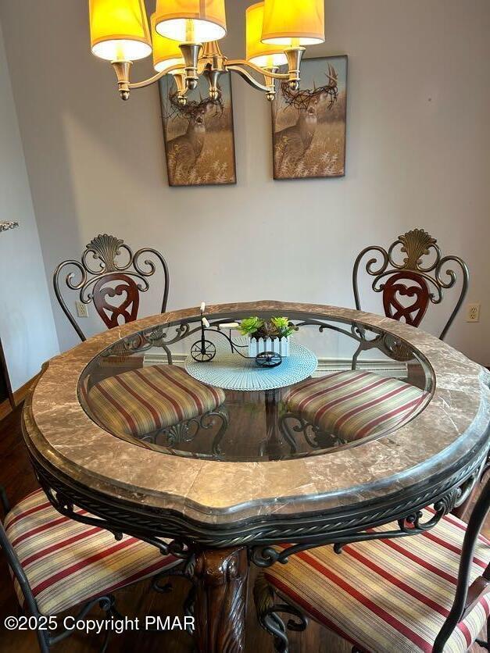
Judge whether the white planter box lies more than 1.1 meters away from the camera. yes
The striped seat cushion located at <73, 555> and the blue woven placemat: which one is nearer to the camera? the striped seat cushion
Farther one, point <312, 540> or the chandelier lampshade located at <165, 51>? the chandelier lampshade located at <165, 51>
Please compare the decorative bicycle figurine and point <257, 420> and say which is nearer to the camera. point <257, 420>
